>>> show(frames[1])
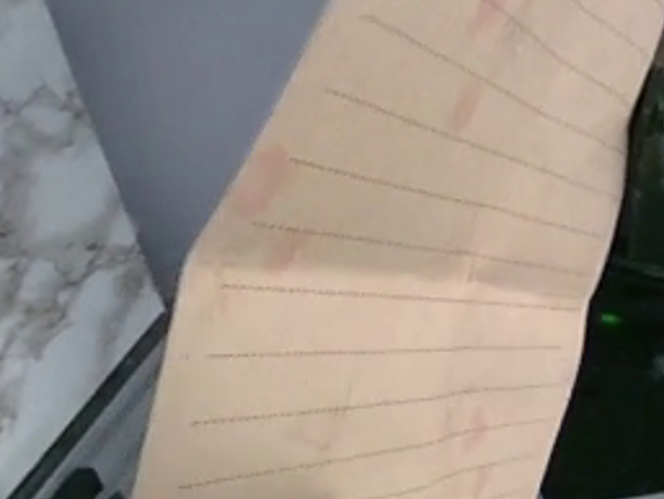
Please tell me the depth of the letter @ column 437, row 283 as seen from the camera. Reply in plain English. Roughly 16.1 cm from the viewpoint.
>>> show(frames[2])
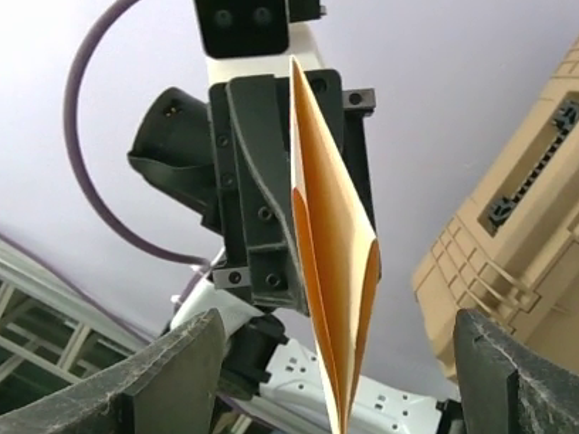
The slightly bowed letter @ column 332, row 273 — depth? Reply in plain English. 12.6 cm.
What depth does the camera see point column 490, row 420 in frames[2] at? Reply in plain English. Somewhere near 10.0 cm.
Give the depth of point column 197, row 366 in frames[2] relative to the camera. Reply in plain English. Around 12.9 cm.
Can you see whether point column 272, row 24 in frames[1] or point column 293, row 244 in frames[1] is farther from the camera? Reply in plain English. My answer is point column 272, row 24 in frames[1].
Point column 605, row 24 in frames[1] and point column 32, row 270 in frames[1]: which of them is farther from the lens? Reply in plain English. Point column 32, row 270 in frames[1] is further.
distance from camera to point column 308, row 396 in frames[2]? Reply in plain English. About 59.0 cm.
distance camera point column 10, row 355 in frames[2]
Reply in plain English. Roughly 276.9 cm from the viewpoint.
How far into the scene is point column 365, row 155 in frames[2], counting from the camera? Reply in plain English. About 27.8 cm from the camera.
